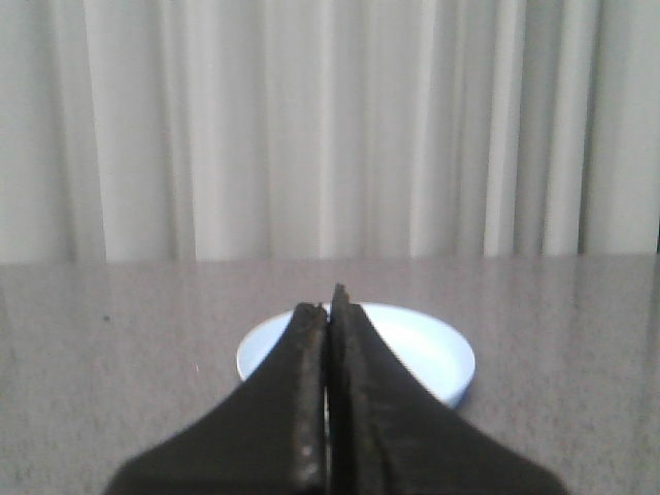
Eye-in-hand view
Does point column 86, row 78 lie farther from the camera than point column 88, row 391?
Yes
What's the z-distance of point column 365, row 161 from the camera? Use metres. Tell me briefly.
Roughly 0.723 m from the viewpoint.
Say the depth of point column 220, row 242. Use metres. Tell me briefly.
0.722 m.
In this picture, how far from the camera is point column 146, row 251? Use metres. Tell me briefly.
The camera is 0.740 m from point column 146, row 251.
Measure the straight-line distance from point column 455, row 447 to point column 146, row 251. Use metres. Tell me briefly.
Best guess: 0.733 m.
